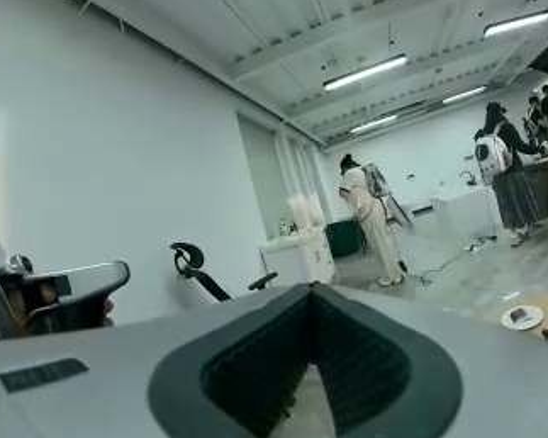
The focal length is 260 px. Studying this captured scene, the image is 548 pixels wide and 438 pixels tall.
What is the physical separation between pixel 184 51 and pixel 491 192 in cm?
431.7

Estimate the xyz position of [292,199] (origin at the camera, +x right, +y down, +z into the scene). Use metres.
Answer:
(0.312, -0.322, 4.351)

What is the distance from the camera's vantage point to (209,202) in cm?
221.5

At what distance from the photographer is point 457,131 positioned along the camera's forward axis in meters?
4.118

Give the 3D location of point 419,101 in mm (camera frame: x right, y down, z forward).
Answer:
(2835, -2209, 4116)

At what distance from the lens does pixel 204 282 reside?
137.9cm

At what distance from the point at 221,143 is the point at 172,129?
68.0cm

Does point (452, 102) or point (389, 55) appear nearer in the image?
point (389, 55)

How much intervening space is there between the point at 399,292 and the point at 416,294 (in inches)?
8.23

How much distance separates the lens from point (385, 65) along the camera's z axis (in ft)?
8.673

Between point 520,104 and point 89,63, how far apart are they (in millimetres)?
6929

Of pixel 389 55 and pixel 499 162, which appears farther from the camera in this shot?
pixel 389 55

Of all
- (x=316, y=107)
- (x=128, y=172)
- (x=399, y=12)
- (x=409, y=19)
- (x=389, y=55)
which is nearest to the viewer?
(x=128, y=172)

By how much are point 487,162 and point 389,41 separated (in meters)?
2.011

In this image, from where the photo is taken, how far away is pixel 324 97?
155.34 inches

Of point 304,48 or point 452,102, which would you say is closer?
point 304,48

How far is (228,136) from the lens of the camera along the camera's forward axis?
2727 mm

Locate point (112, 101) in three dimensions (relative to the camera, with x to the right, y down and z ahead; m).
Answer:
(-1.092, -0.716, 1.465)

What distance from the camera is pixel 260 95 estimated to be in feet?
10.943

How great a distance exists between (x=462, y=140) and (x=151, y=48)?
535.9cm

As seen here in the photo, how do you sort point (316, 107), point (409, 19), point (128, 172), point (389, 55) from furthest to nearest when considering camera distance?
point (316, 107)
point (389, 55)
point (409, 19)
point (128, 172)

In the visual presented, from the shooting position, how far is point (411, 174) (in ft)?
15.156

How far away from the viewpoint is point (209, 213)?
7.204 feet
